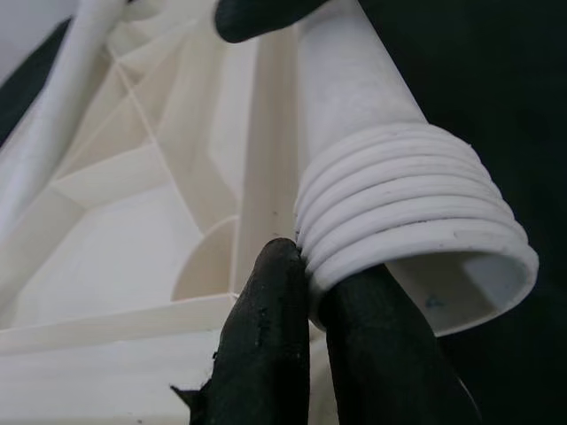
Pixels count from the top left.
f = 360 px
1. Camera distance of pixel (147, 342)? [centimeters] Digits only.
16.2
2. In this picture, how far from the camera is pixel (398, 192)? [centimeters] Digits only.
6.8
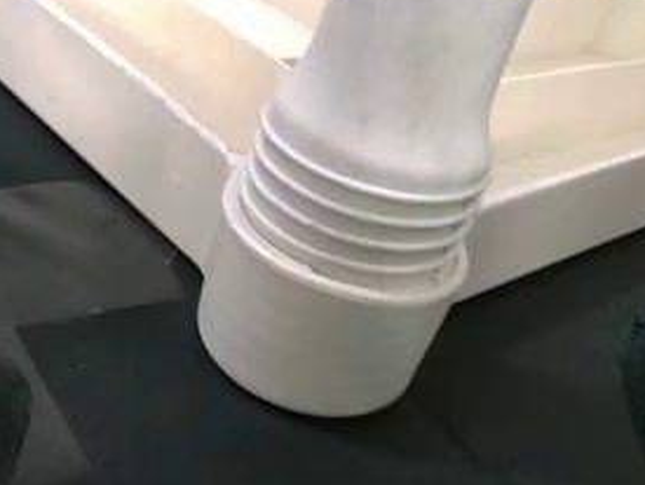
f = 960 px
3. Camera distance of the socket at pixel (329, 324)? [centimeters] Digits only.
19.6
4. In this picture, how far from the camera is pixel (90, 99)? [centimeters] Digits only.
26.6
